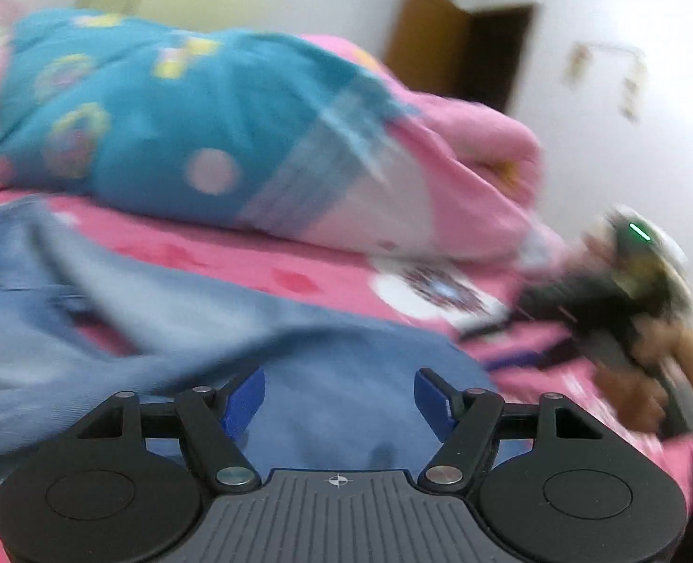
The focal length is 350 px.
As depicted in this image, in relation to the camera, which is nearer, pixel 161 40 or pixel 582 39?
pixel 161 40

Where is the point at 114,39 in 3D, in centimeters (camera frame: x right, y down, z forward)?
(-46.2, -48.9, 45.9)

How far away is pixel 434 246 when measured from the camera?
53.1 centimetres

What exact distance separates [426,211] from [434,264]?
123mm

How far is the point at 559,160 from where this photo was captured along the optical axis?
64.35 inches

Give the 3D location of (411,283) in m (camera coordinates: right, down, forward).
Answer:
(0.092, 0.003, 0.488)

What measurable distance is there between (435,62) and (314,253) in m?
2.511

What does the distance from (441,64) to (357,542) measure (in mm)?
2911

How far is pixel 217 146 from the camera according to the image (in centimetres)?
37.4

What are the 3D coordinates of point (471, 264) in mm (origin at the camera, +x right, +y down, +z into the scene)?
(238, -33, 643)

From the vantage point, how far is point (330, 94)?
38.6 cm

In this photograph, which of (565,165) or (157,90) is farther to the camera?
(565,165)

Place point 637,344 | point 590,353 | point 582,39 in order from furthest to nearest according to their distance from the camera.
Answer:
point 582,39, point 590,353, point 637,344

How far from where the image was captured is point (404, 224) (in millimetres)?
486

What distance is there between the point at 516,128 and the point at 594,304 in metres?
0.550

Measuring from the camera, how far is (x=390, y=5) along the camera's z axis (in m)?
2.019

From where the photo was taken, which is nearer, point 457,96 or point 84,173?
point 84,173

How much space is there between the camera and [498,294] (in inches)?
22.00

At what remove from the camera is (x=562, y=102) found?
1.548m

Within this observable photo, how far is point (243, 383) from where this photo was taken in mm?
117

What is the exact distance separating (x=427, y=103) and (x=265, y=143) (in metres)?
0.369

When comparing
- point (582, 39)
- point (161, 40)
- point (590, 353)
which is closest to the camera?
point (590, 353)

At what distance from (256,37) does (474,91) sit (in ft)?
7.802
